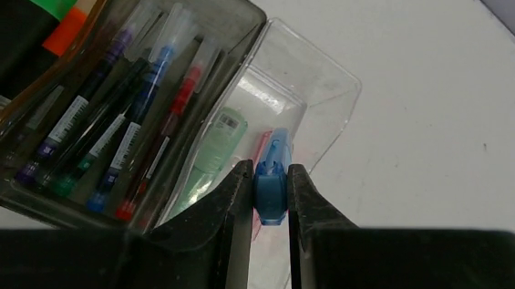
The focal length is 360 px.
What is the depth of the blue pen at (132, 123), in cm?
23.0
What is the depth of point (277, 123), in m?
0.289
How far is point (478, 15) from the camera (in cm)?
44.5
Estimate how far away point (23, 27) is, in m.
0.193
